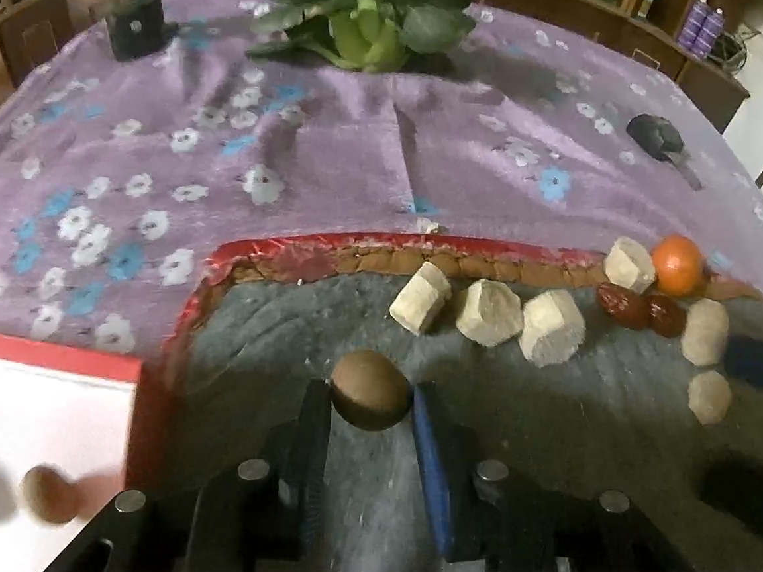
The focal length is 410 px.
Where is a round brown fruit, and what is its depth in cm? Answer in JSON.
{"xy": [370, 398], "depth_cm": 11.3}
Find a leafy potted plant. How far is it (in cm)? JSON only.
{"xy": [374, 18], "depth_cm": 24.5}
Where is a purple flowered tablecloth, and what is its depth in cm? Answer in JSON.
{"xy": [241, 144], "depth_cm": 22.5}
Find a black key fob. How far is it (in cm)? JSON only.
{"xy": [656, 133], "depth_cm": 28.3}
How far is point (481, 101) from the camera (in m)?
0.275
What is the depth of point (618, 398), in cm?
15.8
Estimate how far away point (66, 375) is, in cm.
13.0
